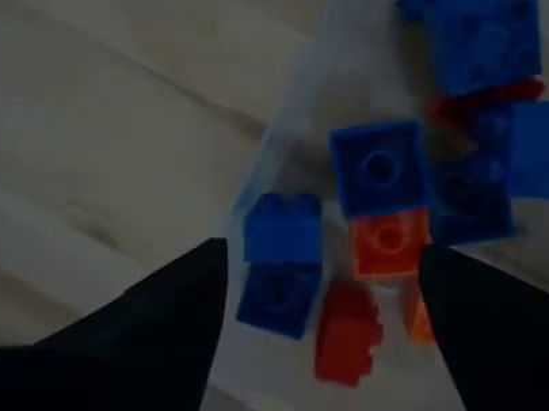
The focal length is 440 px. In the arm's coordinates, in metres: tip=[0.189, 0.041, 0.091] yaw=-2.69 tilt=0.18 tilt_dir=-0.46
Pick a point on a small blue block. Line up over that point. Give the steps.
Small blue block: at (378, 151)
Going straight down, the gripper lands at: (332, 197)
Offset right in the picture ~ 0.016 m
Offset up in the picture ~ 0.018 m
Picture right, in the arm's axes = (cos(yaw), sin(yaw)) = (cos(-2.69), sin(-2.69)) = (-0.900, -0.436)
Picture up, in the arm's axes = (-sin(yaw), cos(yaw)) = (0.436, -0.900)
Move = offset right * picture right + offset up * picture up = 0.016 * (-0.900, -0.436) + 0.018 * (0.436, -0.900) = (-0.007, -0.023) m
Target = tip + move = (0.189, 0.041) + (-0.007, -0.023) = (0.182, 0.018) m
Length of the move = sqrt((-0.007)**2 + (-0.023)**2) = 0.024 m
Lined up before the move (within 0.02 m)? 0.024 >= 0.02, so no
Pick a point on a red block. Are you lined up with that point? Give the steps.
Red block: at (351, 328)
Going straight down, the gripper lands at: (332, 197)
Offset right in the picture ~ 0.009 m
Offset up in the picture ~ -0.057 m
Picture right, in the arm's axes = (cos(yaw), sin(yaw)) = (cos(-2.69), sin(-2.69)) = (-0.900, -0.436)
Picture up, in the arm's axes = (-sin(yaw), cos(yaw)) = (0.436, -0.900)
Move = offset right * picture right + offset up * picture up = 0.009 * (-0.900, -0.436) + (-0.057) * (0.436, -0.900) = (-0.033, 0.047) m
Target = tip + move = (0.189, 0.041) + (-0.033, 0.047) = (0.156, 0.088) m
Length of the move = sqrt((-0.033)**2 + 0.047**2) = 0.057 m
Lined up (within 0.02 m)? 0.057 >= 0.02, so no
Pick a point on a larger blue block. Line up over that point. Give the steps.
Larger blue block: at (281, 223)
Going straight down, the gripper lands at: (332, 197)
Offset right in the picture ~ -0.020 m
Offset up in the picture ~ -0.014 m
Picture right, in the arm's axes = (cos(yaw), sin(yaw)) = (cos(-2.69), sin(-2.69)) = (-0.900, -0.436)
Picture up, in the arm's axes = (-sin(yaw), cos(yaw)) = (0.436, -0.900)
Move = offset right * picture right + offset up * picture up = -0.020 * (-0.900, -0.436) + (-0.014) * (0.436, -0.900) = (0.012, 0.021) m
Target = tip + move = (0.189, 0.041) + (0.012, 0.021) = (0.201, 0.062) m
Length of the move = sqrt(0.012**2 + 0.021**2) = 0.024 m
Lined up before the move (within 0.02 m)? 0.024 >= 0.02, so no
